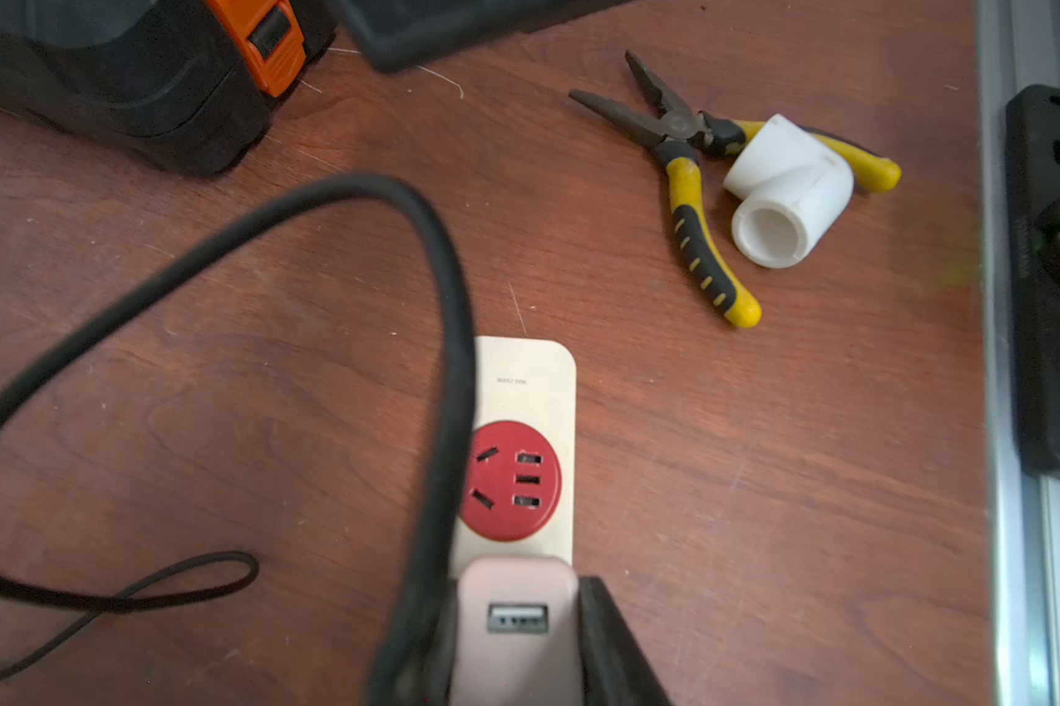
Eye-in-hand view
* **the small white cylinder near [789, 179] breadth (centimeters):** 4
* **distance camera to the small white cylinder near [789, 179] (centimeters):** 16
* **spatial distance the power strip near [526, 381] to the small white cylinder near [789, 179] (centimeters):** 12
